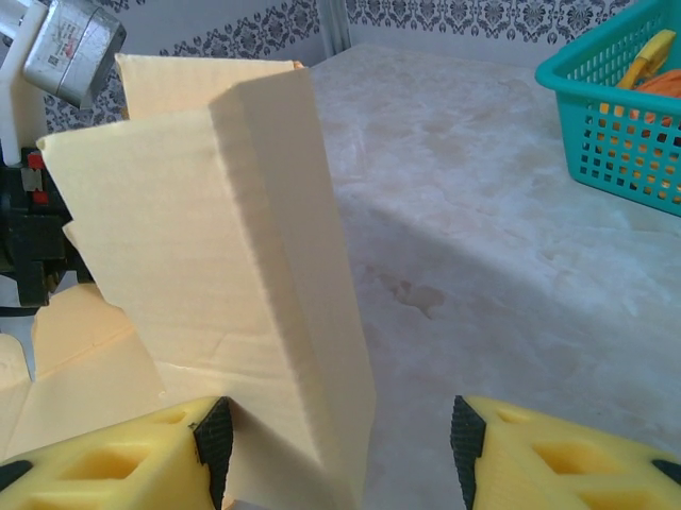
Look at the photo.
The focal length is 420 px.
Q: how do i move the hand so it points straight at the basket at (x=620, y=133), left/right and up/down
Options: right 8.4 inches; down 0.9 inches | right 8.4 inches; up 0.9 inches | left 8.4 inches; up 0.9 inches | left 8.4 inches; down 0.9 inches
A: right 8.4 inches; up 0.9 inches
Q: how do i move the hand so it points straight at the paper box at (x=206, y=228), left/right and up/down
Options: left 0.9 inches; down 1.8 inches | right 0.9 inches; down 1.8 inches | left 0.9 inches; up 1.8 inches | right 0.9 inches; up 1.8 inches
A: left 0.9 inches; up 1.8 inches
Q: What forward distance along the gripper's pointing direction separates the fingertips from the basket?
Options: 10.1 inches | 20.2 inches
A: 10.1 inches
